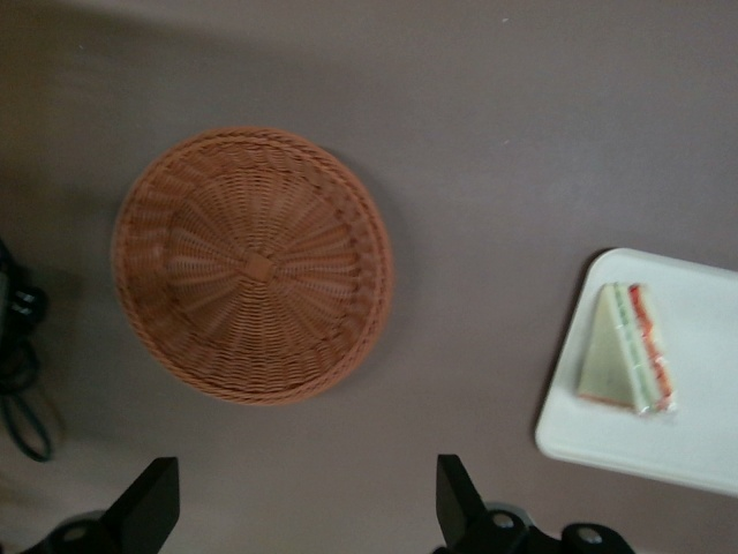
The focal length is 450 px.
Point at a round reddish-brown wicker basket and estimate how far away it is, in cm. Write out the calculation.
Pixel: (251, 259)
Edges: (190, 139), (317, 393)
Apparent span = sqrt((317 - 190)^2 + (393 - 139)^2) = 284 px
True span: about 28.9 cm
Depth = focal length * true span / apparent span = 450 * 28.9 / 284 = 45.8 cm
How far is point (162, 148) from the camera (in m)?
0.489
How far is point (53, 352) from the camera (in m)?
0.543
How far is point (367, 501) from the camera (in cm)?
57.5
